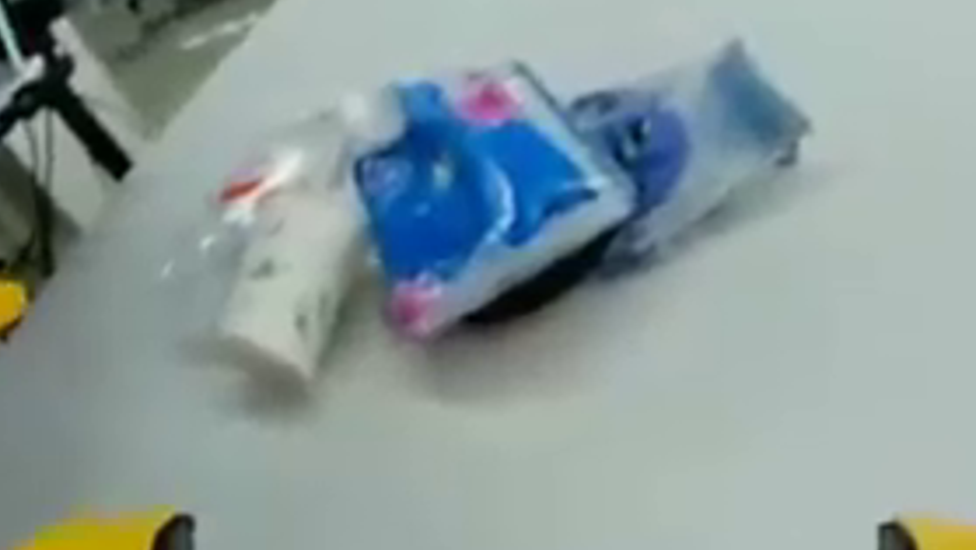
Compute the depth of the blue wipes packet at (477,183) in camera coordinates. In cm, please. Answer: 31.4 centimeters
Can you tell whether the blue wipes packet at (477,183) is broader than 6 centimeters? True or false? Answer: true
